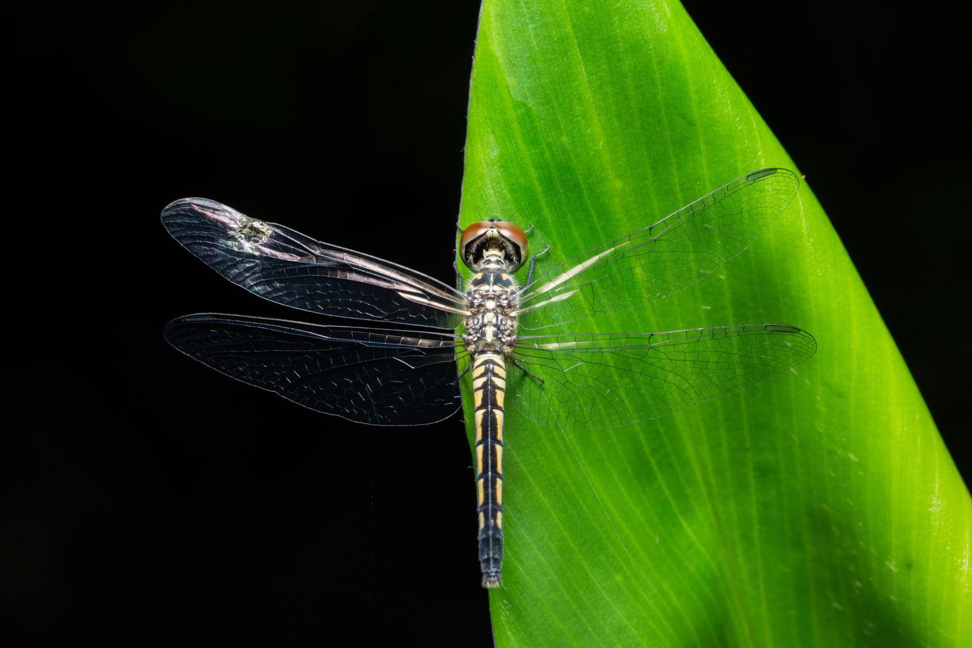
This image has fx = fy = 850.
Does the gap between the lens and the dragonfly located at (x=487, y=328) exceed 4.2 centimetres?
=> Yes.
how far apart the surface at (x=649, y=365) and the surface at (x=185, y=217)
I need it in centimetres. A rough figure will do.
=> 4 centimetres.
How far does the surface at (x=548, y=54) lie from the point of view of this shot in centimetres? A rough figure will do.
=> 7 centimetres.
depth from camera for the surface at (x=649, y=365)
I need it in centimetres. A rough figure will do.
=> 7 centimetres.
